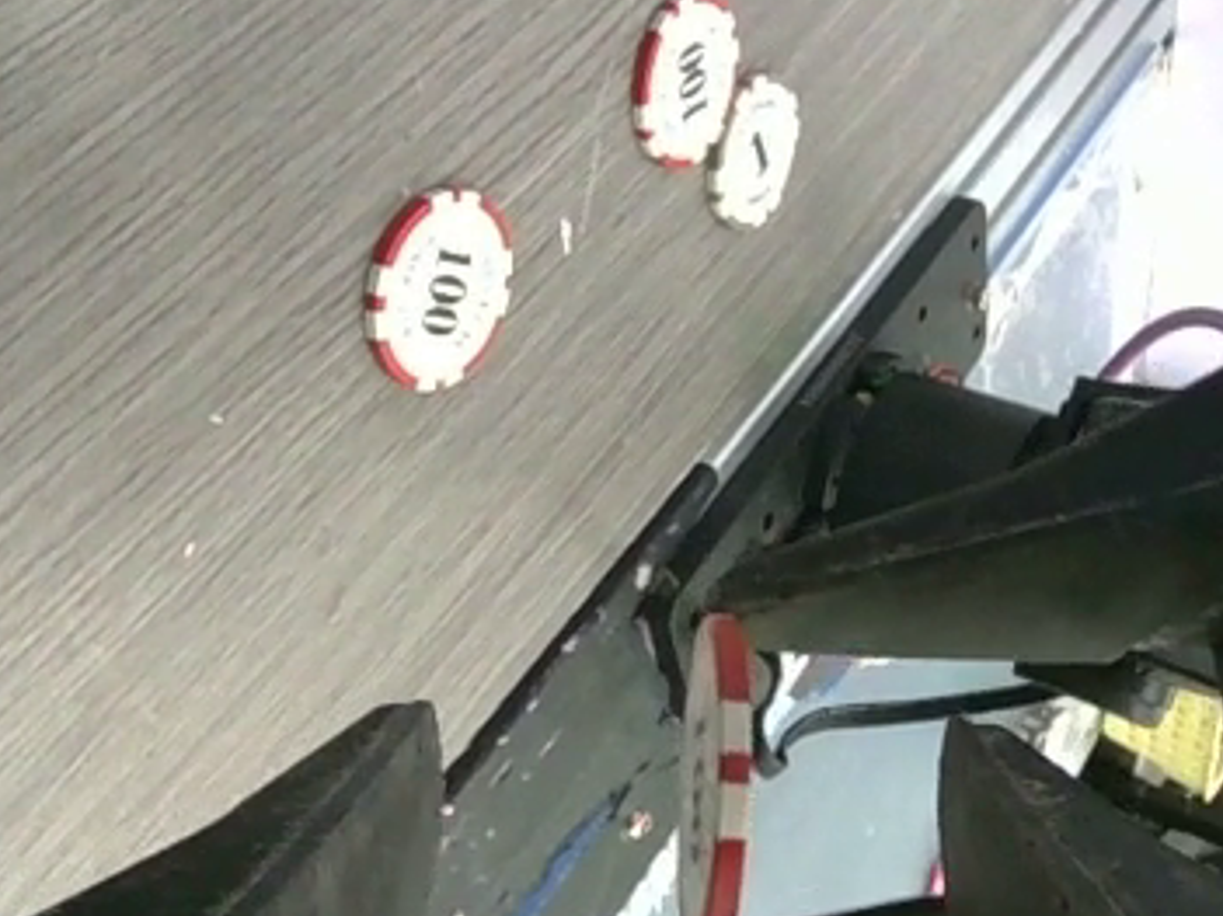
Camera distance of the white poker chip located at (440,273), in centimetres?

29.1

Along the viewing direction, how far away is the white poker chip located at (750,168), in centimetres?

38.3

